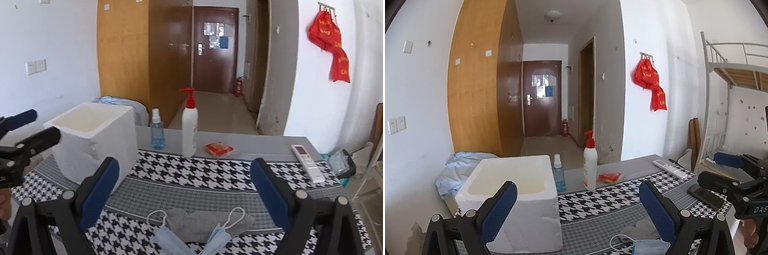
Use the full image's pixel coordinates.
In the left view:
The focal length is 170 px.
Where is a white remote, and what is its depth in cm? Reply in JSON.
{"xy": [307, 162], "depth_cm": 38.4}
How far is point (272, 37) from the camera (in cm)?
164.5
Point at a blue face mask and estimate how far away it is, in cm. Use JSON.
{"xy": [173, 246], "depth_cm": 20.5}
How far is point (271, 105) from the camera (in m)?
1.722
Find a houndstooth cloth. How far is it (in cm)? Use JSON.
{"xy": [198, 171], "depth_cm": 41.7}
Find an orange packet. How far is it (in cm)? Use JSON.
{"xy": [218, 148], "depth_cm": 48.1}
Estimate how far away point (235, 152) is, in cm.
49.3
